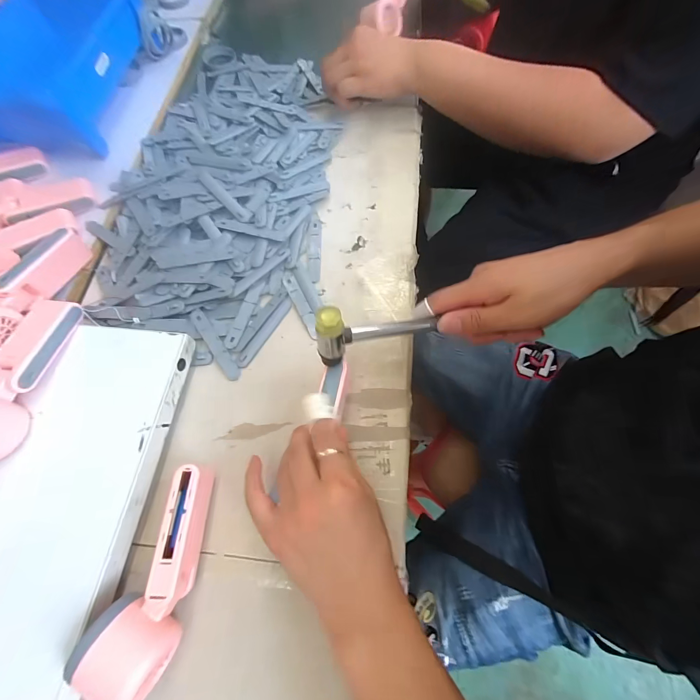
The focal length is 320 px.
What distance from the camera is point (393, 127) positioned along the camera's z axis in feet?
1.647

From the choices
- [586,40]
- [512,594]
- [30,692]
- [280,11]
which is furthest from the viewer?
[280,11]

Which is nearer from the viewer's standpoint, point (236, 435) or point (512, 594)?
point (236, 435)

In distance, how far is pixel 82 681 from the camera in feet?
0.727

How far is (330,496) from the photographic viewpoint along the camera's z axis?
21.8cm

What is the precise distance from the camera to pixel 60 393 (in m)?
0.328

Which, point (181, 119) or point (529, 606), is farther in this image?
point (181, 119)

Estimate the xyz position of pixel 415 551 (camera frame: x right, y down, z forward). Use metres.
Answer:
(0.091, 0.281, 0.451)

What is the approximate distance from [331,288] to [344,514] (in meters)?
0.261

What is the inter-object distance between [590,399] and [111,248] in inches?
23.23

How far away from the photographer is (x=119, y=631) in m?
0.239

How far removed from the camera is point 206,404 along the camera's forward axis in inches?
13.80

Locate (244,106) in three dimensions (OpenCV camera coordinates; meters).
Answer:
(-0.165, -0.381, 0.507)

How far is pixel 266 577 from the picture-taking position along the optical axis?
0.286m

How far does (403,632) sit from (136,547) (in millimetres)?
250

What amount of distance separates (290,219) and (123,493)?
35.4 centimetres

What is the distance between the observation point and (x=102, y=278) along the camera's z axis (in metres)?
0.406

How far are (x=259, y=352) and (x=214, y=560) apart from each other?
20.4 centimetres

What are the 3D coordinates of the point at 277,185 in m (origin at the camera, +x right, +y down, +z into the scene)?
(-0.098, -0.223, 0.439)

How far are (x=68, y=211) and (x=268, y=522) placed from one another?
1.544 feet

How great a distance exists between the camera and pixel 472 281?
0.923ft

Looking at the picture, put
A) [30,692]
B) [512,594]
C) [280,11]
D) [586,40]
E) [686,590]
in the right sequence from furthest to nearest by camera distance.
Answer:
1. [280,11]
2. [586,40]
3. [512,594]
4. [30,692]
5. [686,590]

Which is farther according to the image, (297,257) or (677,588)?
(297,257)
